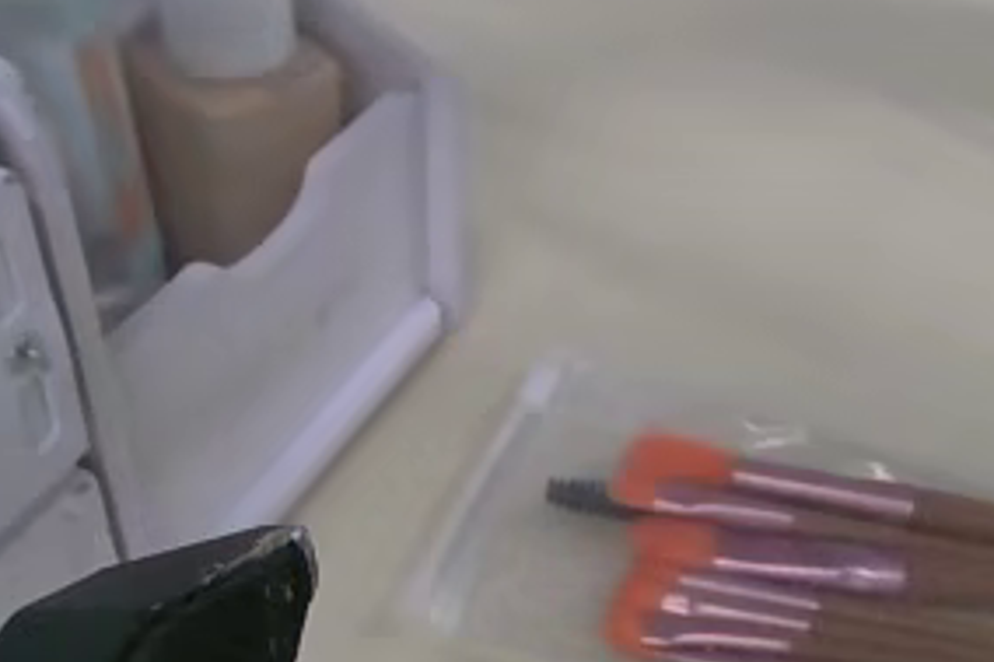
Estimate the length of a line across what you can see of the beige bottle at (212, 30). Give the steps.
True span ≈ 3.2 cm
Opposite edges: (132, 48), (293, 13)
Span in pixels = √((293 - 132)² + (48 - 13)²) = 165 px
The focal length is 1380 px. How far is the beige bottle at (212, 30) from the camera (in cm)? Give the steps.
Distance = focal length · true span / span in pixels = 1380 · 3.2 / 165 = 26.8 cm
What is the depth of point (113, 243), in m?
0.247
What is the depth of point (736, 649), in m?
0.278
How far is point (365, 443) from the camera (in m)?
0.316
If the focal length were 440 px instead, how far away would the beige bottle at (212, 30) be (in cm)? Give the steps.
Distance = focal length · true span / span in pixels = 440 · 3.2 / 165 = 8.5 cm
